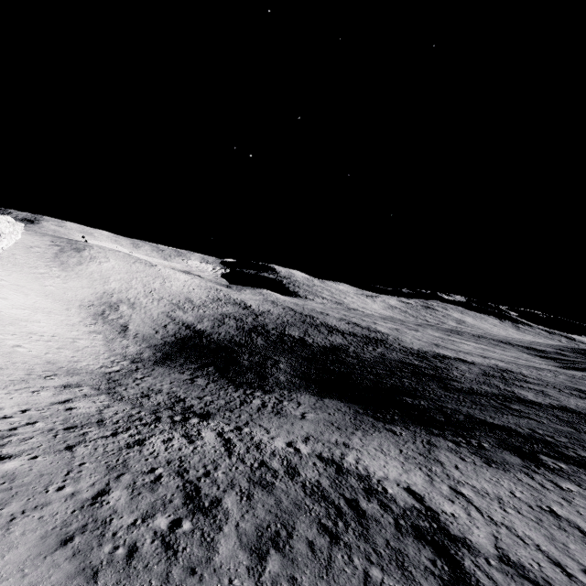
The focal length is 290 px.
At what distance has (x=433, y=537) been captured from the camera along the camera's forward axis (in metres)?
11.7

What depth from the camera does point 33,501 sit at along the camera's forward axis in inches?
416

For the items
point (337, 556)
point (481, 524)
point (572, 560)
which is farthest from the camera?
point (481, 524)

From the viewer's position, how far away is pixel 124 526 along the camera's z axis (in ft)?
33.0

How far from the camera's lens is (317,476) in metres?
15.9

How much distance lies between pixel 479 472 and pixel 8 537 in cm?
2275

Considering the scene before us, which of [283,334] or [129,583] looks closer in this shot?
[129,583]

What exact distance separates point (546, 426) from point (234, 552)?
3256 centimetres

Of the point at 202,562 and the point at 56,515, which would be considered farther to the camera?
the point at 56,515

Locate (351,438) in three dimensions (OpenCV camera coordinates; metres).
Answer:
(4.57, 11.42, 23.05)

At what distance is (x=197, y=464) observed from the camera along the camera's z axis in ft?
51.5

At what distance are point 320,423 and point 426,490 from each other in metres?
11.8

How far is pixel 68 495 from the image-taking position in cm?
1126

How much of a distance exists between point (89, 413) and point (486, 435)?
32.2 meters

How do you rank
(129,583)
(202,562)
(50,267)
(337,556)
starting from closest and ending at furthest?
(129,583) < (202,562) < (337,556) < (50,267)

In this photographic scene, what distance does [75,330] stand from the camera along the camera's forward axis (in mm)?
50781

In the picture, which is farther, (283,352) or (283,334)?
(283,334)

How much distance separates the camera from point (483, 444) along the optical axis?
23312mm

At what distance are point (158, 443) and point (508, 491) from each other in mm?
20386

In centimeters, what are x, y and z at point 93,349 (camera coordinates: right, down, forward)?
(-3135, 886, 4612)

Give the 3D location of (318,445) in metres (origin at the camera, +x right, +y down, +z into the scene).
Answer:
(1.80, 10.88, 20.91)

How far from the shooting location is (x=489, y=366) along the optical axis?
2339 inches

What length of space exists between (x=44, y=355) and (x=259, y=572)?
4119 cm
